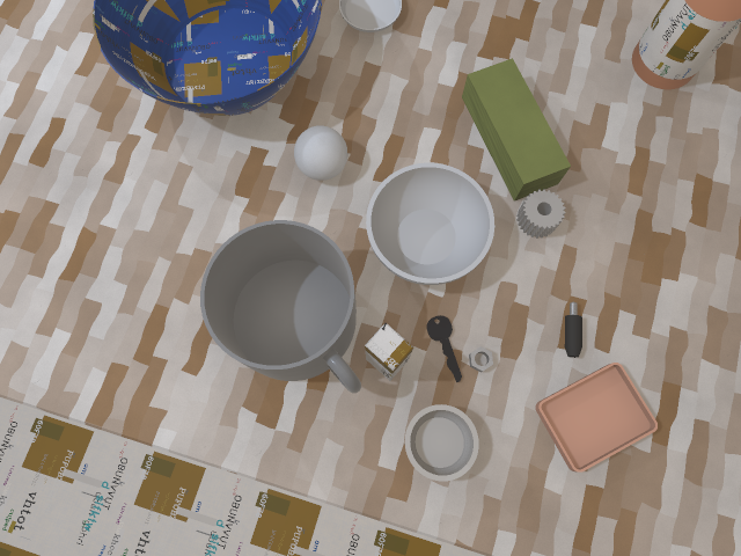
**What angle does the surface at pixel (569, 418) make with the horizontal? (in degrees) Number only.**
0

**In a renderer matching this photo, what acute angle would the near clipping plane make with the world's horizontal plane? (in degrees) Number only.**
16

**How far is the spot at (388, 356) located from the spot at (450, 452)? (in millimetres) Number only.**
99

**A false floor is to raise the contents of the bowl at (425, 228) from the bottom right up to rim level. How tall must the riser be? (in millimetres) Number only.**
33

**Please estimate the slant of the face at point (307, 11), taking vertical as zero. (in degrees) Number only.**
25

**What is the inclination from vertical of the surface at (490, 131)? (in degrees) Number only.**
1

